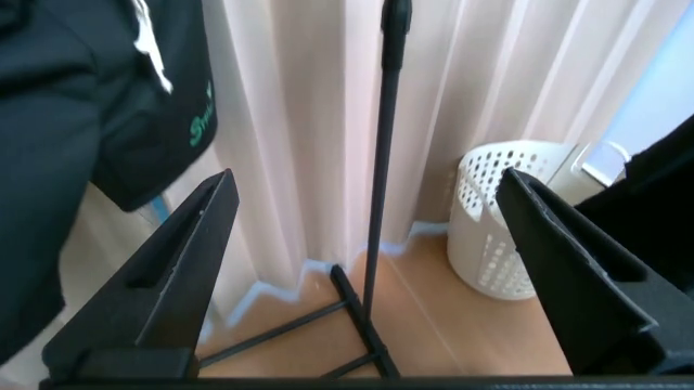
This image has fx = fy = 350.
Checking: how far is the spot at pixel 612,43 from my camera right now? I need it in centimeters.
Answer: 92.2 centimeters.
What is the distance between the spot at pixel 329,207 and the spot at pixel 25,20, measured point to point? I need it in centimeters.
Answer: 69.9 centimeters.
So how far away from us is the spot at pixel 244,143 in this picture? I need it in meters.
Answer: 0.653 meters.
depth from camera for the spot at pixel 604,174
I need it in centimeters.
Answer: 127.9 centimeters.
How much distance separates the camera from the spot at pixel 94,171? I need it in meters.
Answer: 0.403 meters.
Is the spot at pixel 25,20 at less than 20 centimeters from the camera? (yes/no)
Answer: No.
